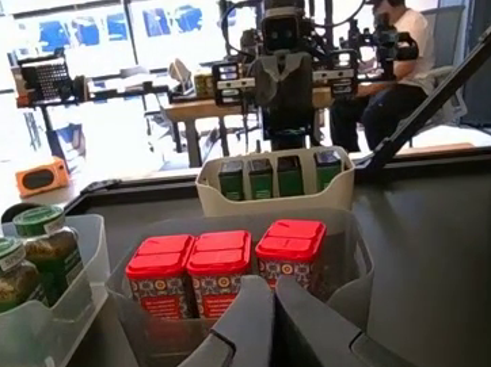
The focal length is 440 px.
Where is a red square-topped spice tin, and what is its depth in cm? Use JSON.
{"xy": [288, 247], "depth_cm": 33.6}
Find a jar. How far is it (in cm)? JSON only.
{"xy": [4, 278], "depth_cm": 33.6}
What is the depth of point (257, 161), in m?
0.631
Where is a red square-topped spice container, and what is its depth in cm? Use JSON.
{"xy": [219, 262], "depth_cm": 33.9}
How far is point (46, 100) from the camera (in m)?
3.262
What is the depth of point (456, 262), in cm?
50.7
